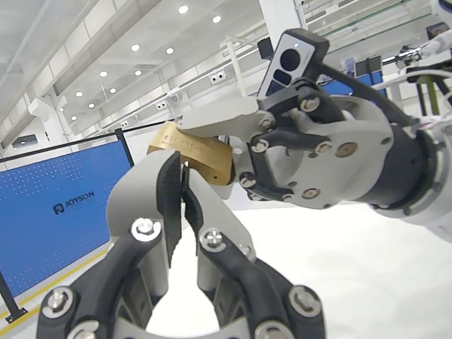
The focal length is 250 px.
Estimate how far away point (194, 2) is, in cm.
661.6
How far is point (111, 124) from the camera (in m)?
8.45
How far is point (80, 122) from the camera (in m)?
8.88
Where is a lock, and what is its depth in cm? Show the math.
Location: (192, 152)
Endpoints: (156, 133), (231, 169)
Size in pixels = √((231 - 156)² + (169 - 133)²) = 83 px
True size ≈ 5.2 cm
Distance from the camera = focal length · true size / size in pixels = 250 · 5.2 / 83 = 15.7 cm
